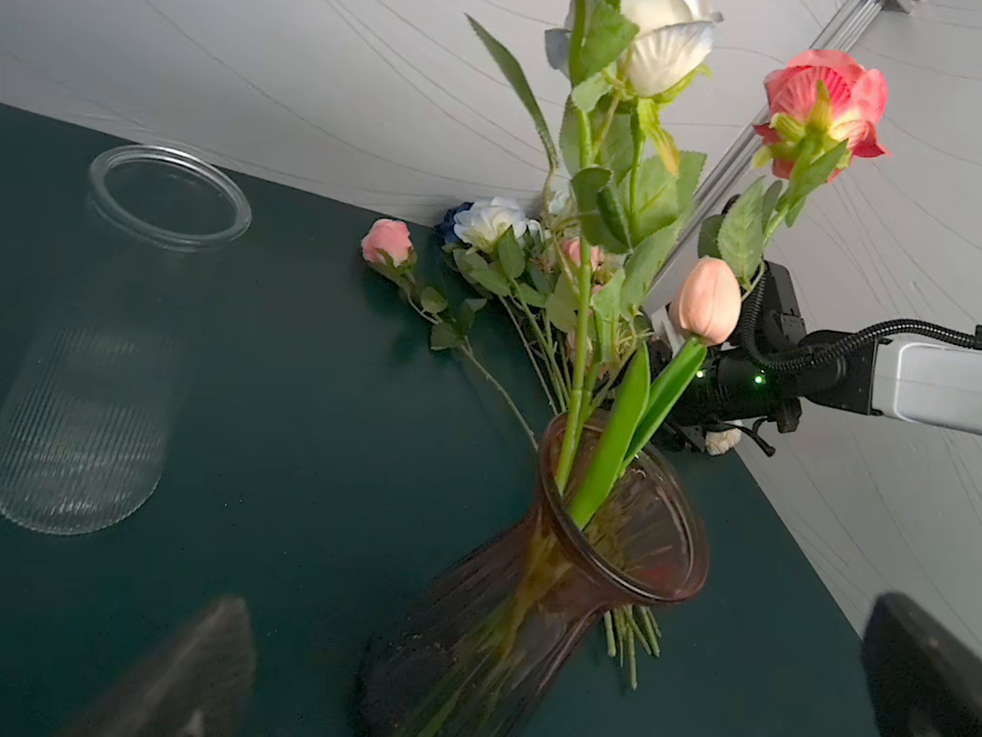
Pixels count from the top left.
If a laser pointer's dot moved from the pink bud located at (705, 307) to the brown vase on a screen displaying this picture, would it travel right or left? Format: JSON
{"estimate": "left"}
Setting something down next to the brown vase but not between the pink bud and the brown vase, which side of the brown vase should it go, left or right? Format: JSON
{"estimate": "left"}
